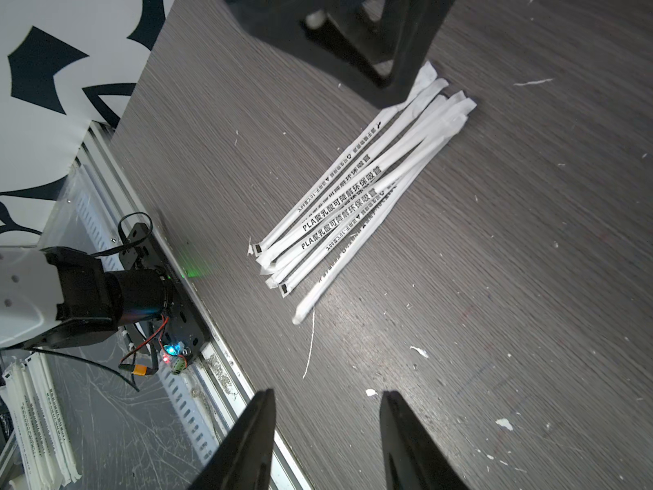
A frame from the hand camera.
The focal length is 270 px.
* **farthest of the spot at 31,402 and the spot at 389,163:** the spot at 31,402
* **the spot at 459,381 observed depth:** 22 centimetres
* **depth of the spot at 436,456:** 6 centimetres
